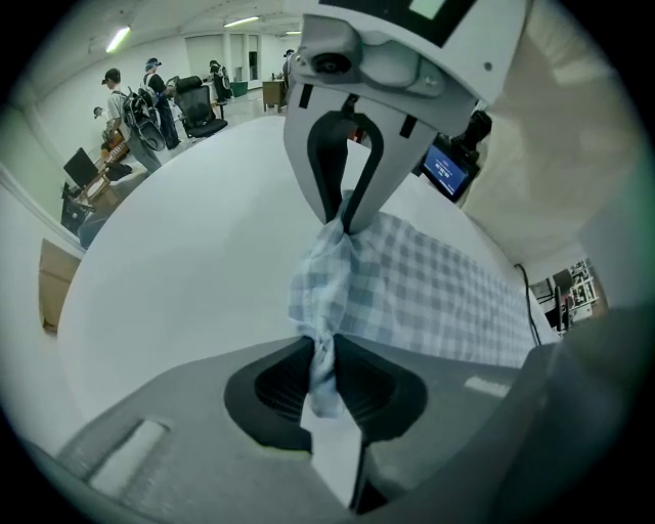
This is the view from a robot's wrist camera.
Q: How far is the point at 389,268 from the point at 197,148? In inches, please.
A: About 13.0 in.
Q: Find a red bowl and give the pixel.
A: I can't see the red bowl here.
Q: Tell me which of the point at 409,243 and the point at 323,266 sits nearer to the lens.
A: The point at 323,266 is in front.
